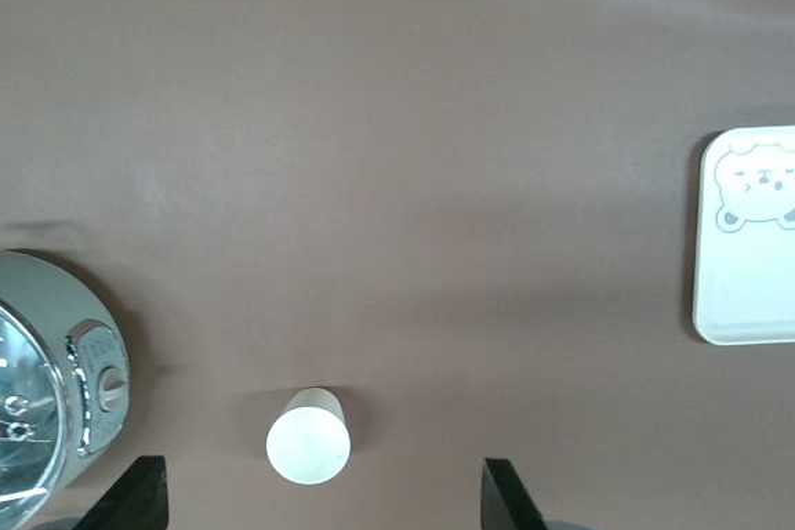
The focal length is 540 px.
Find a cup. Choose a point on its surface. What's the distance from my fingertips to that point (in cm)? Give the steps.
Where the fingertips would meet: at (324, 487), depth ≈ 16.4 cm
Cup: at (311, 440), depth ≈ 49.2 cm
Forward = object depth - fingertip depth = 49.2 - 16.4 = 32.8 cm
Right of the fingertips ≈ -3.2 cm
Down from the fingertips ≈ 8.1 cm
Total distance = sqrt(forward^2 + right^2 + down^2) = sqrt(32.8^2 + (-3.2)^2 + 8.1^2) = 33.9 cm
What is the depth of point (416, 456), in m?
0.59
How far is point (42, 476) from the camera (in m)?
0.47
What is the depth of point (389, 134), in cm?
53.4
